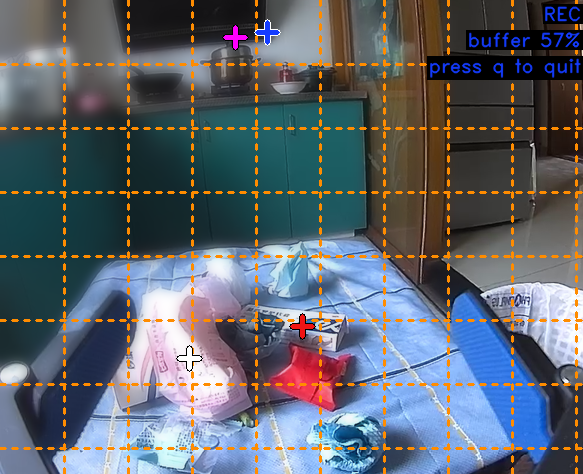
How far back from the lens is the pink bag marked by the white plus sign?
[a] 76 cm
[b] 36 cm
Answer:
b
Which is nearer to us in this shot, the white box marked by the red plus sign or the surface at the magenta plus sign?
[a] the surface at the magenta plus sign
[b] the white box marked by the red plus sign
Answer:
b
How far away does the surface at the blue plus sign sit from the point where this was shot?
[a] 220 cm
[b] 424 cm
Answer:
a
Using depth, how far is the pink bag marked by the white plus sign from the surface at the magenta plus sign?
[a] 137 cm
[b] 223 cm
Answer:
b
